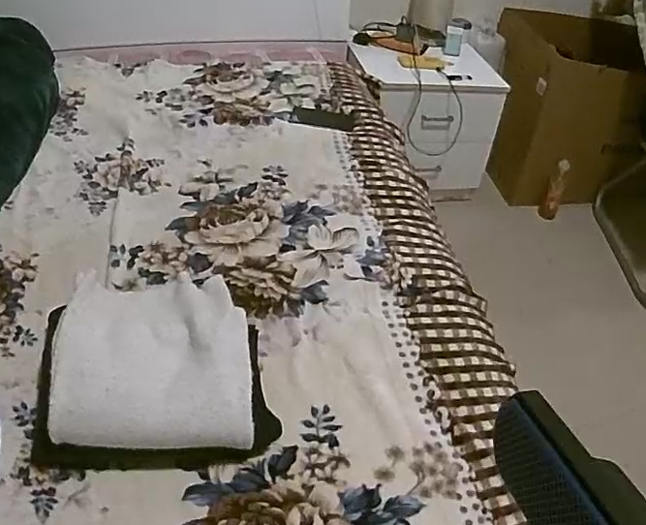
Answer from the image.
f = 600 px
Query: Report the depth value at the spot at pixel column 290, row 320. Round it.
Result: 35 inches
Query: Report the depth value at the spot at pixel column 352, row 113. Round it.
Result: 53 inches
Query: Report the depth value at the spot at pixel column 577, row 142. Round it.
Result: 71 inches
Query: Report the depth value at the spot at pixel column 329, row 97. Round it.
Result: 54 inches
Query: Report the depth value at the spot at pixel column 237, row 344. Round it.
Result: 29 inches
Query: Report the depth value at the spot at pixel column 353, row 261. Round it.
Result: 39 inches
